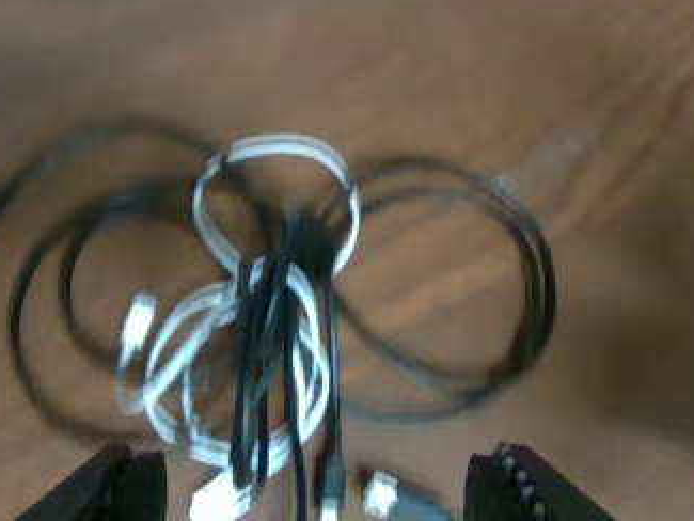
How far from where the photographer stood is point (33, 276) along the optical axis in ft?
0.99

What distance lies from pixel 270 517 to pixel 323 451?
1.43 inches

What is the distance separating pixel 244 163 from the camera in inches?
13.57

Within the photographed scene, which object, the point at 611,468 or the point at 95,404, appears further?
the point at 611,468

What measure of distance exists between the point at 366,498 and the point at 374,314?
84 mm

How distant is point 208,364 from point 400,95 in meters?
0.18

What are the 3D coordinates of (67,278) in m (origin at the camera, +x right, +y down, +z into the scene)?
(-0.126, 0.008, 0.306)

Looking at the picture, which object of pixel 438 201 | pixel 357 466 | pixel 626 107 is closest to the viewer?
pixel 357 466

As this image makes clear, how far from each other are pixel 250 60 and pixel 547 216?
181 millimetres

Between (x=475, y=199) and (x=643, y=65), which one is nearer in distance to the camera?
(x=475, y=199)

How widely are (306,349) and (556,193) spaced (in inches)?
6.72

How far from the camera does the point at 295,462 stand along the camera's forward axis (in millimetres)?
310

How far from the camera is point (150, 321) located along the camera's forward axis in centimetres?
31.1

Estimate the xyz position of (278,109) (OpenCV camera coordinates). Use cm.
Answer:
(-3.6, -7.9, 35.8)

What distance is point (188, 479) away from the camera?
297 millimetres

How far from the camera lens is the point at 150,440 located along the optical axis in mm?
297

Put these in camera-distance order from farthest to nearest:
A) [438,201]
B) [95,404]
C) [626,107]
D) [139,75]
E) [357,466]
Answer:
[626,107] → [438,201] → [139,75] → [357,466] → [95,404]

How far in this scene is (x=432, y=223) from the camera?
1.192ft

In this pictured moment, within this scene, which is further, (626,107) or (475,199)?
(626,107)

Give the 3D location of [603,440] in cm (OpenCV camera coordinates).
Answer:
(12.8, 9.0, 35.5)

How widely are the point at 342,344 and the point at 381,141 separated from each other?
0.11 metres

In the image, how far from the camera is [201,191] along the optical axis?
0.33 m

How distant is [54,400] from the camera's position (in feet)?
0.95
